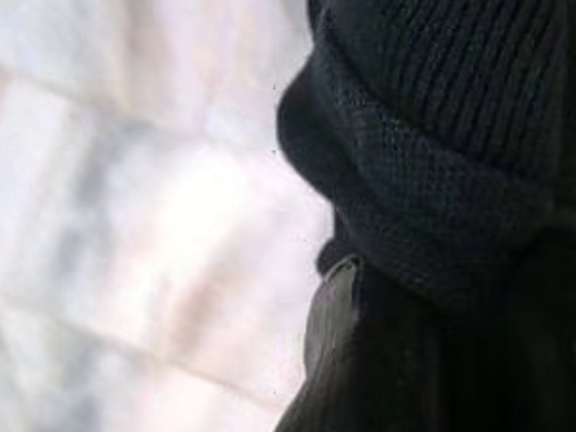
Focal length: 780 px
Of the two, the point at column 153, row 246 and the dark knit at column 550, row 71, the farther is the point at column 153, row 246.
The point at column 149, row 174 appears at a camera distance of 94.5 cm.
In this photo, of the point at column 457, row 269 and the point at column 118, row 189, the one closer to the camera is the point at column 457, row 269.
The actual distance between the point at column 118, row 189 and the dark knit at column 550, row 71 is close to 92.2 cm.
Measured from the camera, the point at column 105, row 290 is 97.6 cm away.
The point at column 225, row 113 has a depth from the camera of 89.8 cm.
